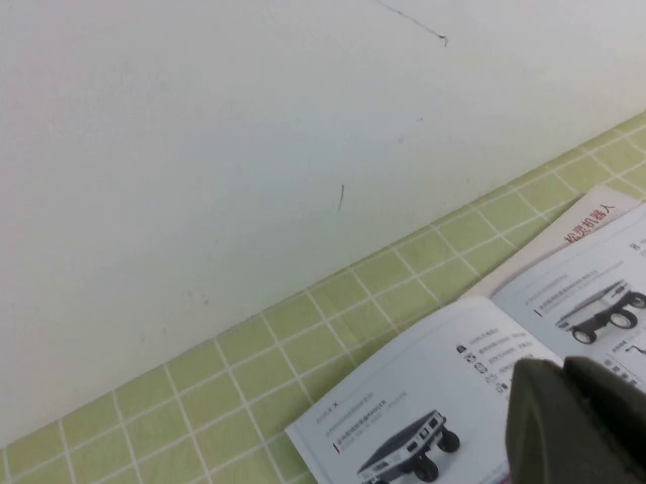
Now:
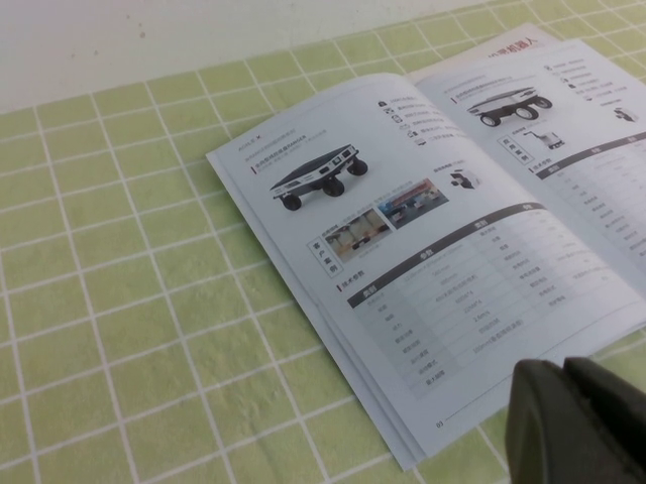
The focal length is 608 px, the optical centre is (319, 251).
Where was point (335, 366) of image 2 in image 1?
out of view
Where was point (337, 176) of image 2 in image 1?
[428, 455]
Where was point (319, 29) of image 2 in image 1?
[379, 243]
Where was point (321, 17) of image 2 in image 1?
[379, 233]
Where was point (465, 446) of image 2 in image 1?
out of view
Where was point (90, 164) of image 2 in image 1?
[172, 458]
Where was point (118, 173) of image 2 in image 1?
[202, 465]
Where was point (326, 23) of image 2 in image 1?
[385, 236]
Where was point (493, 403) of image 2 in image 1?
out of view
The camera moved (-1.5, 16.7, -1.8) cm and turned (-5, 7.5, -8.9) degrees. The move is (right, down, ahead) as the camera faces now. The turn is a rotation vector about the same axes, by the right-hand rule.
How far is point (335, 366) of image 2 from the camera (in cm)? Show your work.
Same point in image 1: out of view, so can't triangulate
Depth ~ 39.4 cm
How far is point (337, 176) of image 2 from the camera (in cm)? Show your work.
Same point in image 1: (428, 455)
Lens distortion: small
Without the rotation = (428, 455) rotated by (5, -7.5, 8.9) degrees = (318, 403)
Parallax in y = 403 - 176 = 227 px
Pixels from centre = 403 - 251 = 152 px
Depth = (focal length * move down - pixels from centre * move ahead) / parallax = (608 * 16.7 - 152 * (-1.8)) / 227 = (10153.6 - (-273.6)) / 227 = 10427.2 / 227 = 45.9 cm
